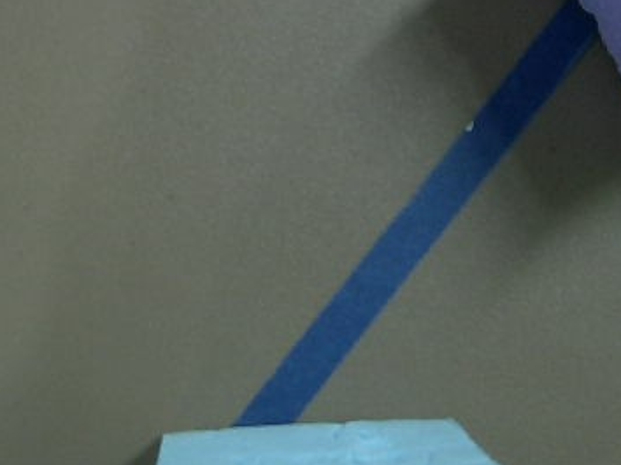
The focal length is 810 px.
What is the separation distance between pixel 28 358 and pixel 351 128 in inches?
3.40

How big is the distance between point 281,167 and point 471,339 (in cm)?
5.6

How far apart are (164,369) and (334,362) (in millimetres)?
37

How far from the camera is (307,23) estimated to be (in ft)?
0.580

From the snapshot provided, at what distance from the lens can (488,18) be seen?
7.14 inches

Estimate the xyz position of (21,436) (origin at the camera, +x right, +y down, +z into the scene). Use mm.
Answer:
(-62, 44, 173)

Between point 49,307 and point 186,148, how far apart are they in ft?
0.150

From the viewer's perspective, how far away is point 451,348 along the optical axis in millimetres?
183

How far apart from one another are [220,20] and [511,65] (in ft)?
0.214

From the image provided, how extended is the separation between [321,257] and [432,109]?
41 mm

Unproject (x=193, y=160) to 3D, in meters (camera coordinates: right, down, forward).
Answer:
(-0.025, -0.016, 0.175)

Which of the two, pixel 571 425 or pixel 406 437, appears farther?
pixel 571 425

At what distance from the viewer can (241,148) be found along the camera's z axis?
0.176m

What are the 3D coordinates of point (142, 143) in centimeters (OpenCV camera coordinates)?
(-3.7, -1.9, 17.4)

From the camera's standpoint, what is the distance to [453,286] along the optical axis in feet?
0.600

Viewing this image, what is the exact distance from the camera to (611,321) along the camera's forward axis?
0.614 feet

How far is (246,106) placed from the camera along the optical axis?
6.93 inches

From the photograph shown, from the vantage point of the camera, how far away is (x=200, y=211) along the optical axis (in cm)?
17.6

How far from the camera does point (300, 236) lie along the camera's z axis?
0.179m
